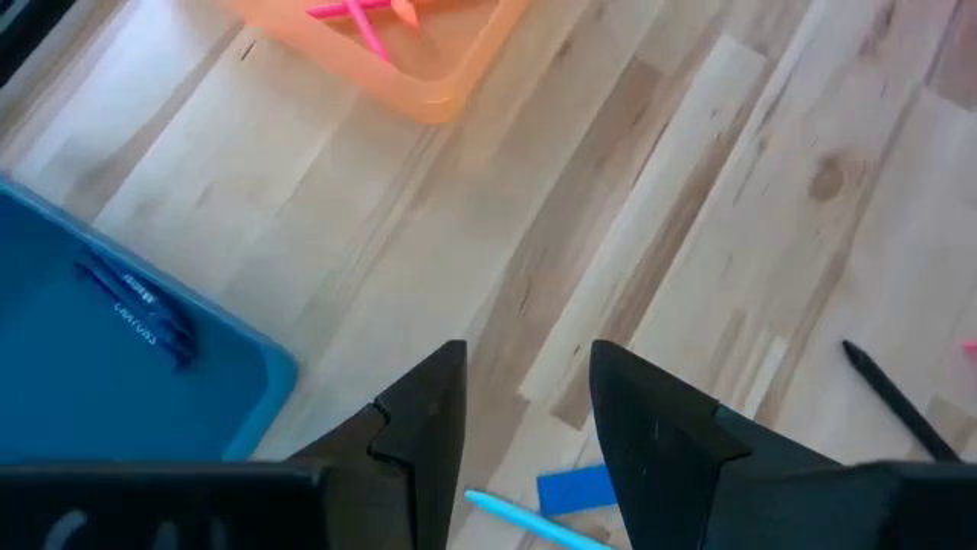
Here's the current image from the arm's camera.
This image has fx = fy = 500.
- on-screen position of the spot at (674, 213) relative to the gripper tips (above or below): above
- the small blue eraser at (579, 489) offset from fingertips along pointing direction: 0.130m
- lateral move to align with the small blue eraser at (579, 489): right 0.040m
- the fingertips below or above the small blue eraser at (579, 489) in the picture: above
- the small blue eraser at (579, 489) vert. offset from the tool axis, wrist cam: down 0.155m
